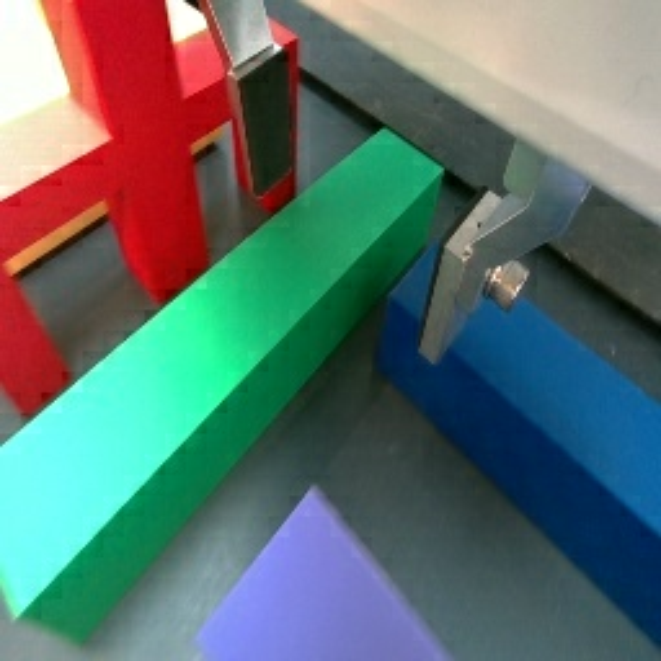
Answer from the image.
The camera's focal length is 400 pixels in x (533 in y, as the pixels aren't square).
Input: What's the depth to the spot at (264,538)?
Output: 0.144 metres
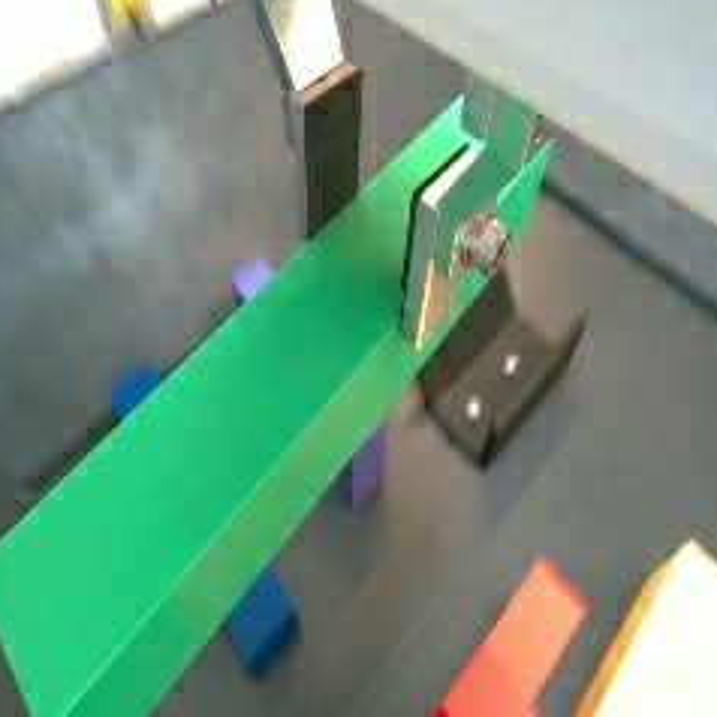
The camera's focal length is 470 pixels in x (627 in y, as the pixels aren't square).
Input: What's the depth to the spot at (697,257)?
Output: 0.477 metres
